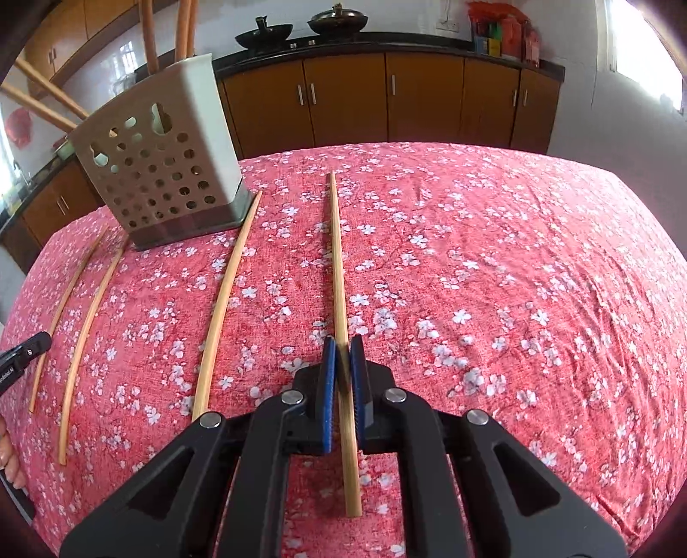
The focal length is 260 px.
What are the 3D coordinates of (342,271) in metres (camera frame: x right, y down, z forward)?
(0.000, -0.005, 0.168)

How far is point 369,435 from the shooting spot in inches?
2.45

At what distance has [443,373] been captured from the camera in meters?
0.12

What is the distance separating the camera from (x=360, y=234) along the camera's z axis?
7.46 inches

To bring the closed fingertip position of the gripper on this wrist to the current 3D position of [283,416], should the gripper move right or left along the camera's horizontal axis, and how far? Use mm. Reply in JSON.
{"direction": "left", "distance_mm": 18}

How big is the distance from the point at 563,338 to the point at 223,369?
7.95 inches

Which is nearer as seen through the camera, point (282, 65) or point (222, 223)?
point (222, 223)

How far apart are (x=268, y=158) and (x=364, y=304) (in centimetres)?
24.0

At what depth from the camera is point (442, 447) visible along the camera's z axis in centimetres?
5.2

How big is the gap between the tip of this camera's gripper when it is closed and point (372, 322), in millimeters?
23

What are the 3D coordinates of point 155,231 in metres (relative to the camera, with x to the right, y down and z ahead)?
(-0.173, -0.044, 0.198)

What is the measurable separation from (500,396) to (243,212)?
227 mm

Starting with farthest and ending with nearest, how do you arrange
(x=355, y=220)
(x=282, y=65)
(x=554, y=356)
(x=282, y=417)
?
(x=282, y=65) > (x=355, y=220) > (x=554, y=356) > (x=282, y=417)

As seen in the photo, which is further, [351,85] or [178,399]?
[351,85]

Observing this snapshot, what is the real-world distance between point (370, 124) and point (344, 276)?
1281 millimetres

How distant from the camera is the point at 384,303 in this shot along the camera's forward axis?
0.490 feet

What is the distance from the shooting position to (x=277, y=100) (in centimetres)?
102.0

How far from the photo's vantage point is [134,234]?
196 millimetres

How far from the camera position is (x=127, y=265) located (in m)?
0.20

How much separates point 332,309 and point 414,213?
10.7 centimetres

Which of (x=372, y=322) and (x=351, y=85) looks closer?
(x=372, y=322)

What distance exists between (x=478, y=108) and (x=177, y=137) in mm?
1527

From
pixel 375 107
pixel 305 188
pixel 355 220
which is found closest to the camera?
pixel 355 220

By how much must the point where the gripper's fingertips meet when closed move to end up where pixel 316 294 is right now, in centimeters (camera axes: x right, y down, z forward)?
(-1.7, -2.7, 2.8)

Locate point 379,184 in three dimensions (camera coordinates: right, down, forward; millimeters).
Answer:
(34, -87, 233)

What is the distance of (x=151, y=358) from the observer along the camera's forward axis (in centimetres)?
13.3

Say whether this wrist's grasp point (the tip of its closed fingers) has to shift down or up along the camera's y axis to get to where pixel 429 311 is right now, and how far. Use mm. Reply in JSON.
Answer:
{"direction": "up", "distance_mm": 18}
